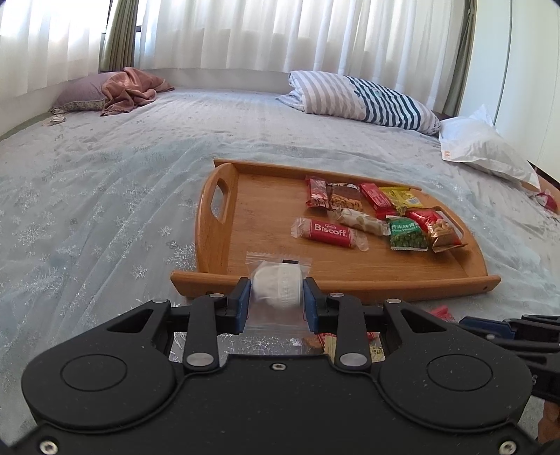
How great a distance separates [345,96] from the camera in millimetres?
1128

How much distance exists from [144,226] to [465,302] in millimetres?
383

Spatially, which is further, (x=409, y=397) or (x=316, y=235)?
(x=316, y=235)

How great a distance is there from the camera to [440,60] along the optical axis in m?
1.385

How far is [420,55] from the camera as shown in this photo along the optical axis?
1.384m

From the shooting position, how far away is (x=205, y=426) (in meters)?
0.039

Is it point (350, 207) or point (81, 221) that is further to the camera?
point (350, 207)

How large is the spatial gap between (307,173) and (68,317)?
0.379 meters

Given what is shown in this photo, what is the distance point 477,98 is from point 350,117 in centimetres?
105.4

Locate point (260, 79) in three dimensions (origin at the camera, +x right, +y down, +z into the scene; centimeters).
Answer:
(-11.7, -89.1, 147.3)

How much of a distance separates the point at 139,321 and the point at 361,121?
128.5 centimetres

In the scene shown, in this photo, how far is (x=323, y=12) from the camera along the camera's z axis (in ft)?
4.027

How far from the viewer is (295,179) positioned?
42.0 centimetres

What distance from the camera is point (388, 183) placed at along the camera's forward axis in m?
0.437

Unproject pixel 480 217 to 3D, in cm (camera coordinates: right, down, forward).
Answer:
(42.2, -0.8, 43.1)

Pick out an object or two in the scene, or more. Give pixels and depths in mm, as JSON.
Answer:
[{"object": "white bag", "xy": [483, 147], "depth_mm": 808}, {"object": "pink blanket", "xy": [133, 89], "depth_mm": 913}, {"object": "green pea packet", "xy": [408, 235], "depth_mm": 295}, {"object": "red Biscoff bar", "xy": [327, 231], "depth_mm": 298}, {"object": "white round cake", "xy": [278, 289], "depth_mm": 148}, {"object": "wooden tray", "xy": [224, 210], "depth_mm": 303}]

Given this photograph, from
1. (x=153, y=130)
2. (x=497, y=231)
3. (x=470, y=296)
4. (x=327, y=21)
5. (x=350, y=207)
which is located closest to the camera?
(x=470, y=296)

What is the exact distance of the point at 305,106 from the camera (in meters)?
1.076
